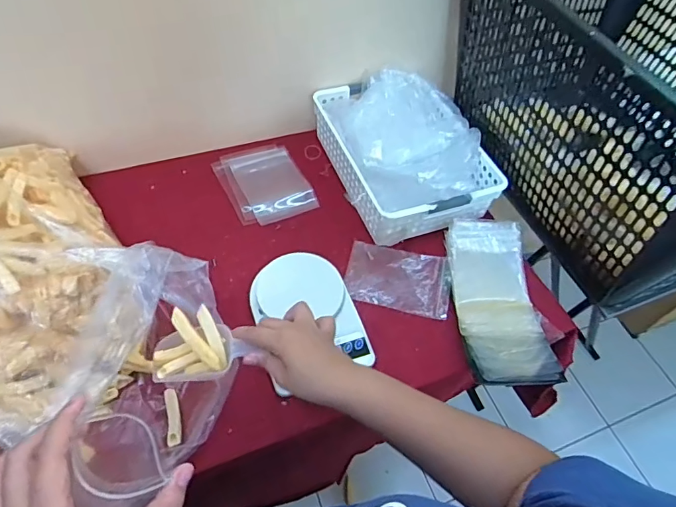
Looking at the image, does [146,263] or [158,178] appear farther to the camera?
[158,178]

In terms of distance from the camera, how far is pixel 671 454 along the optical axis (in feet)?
4.807

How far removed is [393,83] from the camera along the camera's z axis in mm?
793

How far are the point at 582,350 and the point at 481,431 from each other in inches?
53.83

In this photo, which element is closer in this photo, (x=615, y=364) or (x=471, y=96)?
(x=471, y=96)

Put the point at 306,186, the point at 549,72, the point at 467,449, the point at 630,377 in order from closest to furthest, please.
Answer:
the point at 467,449
the point at 549,72
the point at 306,186
the point at 630,377

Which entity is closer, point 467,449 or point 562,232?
point 467,449

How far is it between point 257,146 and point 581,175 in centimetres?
52.0

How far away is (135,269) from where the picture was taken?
1.657ft

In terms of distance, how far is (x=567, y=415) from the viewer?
156.5 centimetres

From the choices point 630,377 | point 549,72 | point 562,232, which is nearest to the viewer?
point 549,72

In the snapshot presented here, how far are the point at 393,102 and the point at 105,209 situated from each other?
1.566ft

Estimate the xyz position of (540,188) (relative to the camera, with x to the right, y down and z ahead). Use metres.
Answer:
(0.293, -0.095, 0.680)

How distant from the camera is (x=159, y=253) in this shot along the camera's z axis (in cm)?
51.8

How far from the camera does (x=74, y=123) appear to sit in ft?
2.450

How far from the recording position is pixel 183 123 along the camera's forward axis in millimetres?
798

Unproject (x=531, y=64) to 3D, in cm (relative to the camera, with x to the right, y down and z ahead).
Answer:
(24.7, -24.3, 60.1)

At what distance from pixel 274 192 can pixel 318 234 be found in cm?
10.3

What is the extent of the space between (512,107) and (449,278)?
10.29 inches

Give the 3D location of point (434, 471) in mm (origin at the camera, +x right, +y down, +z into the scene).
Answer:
(92, 207, 445)

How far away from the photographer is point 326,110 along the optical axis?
78.2cm

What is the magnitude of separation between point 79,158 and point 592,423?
162.1 cm

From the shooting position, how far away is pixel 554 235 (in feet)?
2.295
